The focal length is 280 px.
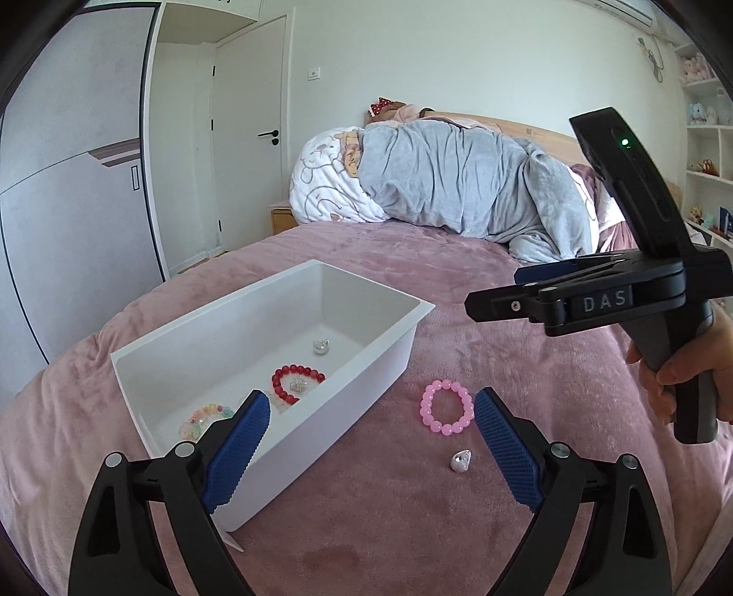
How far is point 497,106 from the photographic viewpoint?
3.388 ft

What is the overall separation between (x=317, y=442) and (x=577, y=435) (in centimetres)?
27.5

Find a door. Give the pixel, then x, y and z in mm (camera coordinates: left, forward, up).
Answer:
(249, 138), at (905, 1671, 1336)

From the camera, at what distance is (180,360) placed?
24.2 cm

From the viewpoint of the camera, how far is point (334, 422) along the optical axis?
22.4cm

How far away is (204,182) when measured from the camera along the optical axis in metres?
1.94

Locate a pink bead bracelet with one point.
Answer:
(446, 407)

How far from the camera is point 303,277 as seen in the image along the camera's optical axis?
361 millimetres

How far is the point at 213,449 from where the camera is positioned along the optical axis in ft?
0.23

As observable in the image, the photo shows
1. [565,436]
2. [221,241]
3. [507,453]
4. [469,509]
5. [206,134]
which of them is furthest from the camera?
[221,241]

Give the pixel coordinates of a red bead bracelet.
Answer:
(296, 381)

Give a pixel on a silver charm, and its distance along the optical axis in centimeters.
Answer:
(461, 460), 23.0 centimeters

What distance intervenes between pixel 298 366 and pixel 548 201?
78.2 centimetres

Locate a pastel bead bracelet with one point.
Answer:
(206, 417)

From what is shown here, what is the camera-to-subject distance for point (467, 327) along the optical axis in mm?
434

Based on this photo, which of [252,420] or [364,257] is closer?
[252,420]

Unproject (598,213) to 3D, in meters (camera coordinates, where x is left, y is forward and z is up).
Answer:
(-0.777, 0.672, 0.350)

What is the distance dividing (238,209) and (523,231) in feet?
6.95

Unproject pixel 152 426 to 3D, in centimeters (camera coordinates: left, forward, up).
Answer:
(23.3, 21.8, -11.8)

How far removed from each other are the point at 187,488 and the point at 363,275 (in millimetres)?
551

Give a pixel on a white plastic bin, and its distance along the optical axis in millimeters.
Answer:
[151, 366], 213 millimeters

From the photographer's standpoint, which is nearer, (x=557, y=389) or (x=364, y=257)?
(x=557, y=389)

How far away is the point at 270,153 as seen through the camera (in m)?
1.68
